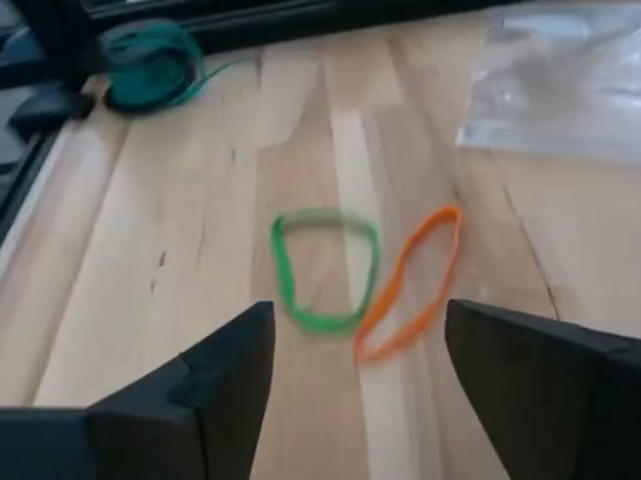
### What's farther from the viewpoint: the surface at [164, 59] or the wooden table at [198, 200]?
surface at [164, 59]

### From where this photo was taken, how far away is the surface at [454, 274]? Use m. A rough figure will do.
0.18

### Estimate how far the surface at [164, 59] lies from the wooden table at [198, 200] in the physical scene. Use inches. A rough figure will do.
5

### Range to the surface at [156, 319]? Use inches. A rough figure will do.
7

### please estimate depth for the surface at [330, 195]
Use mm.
220

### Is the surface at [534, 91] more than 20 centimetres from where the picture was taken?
Yes.

